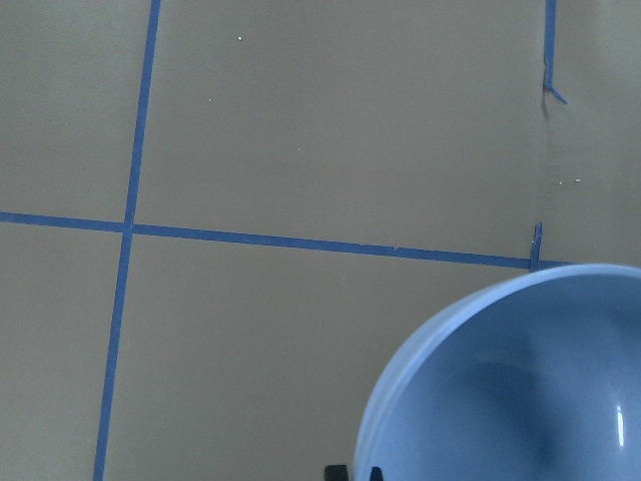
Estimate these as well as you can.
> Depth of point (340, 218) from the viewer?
About 46.4 cm from the camera.
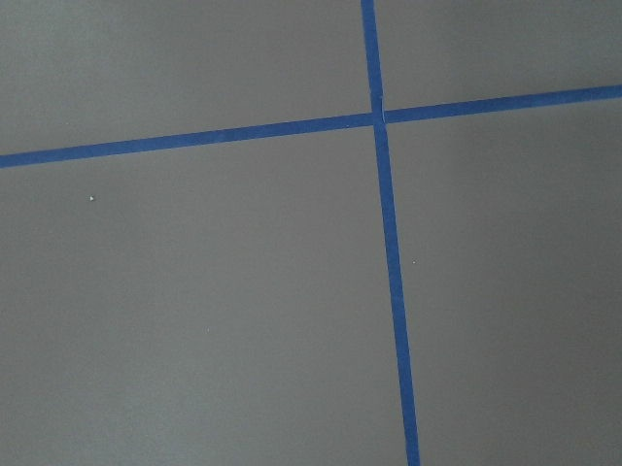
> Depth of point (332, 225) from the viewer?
About 34.8 cm from the camera.
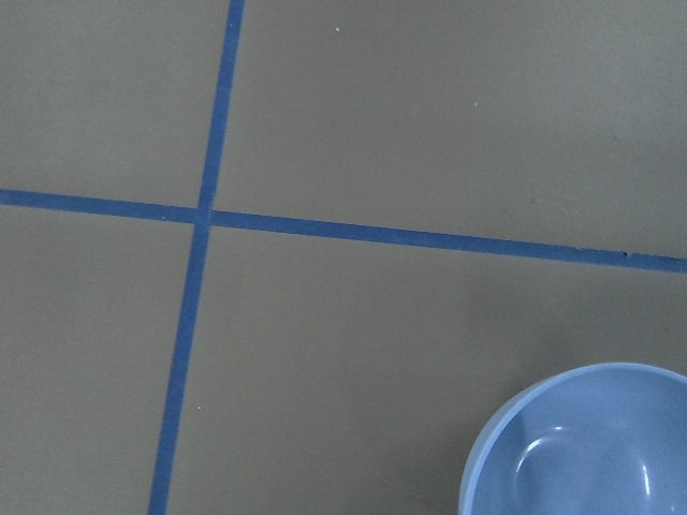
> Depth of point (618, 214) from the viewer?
About 31.7 cm from the camera.
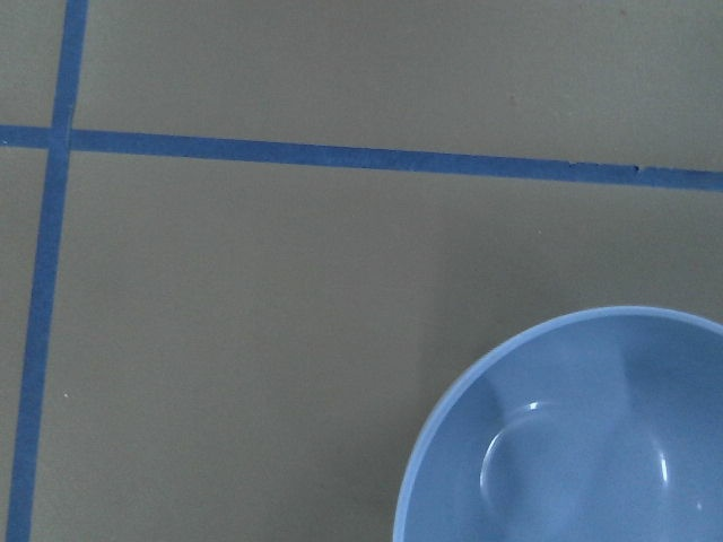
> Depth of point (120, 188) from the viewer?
About 23.4 cm from the camera.
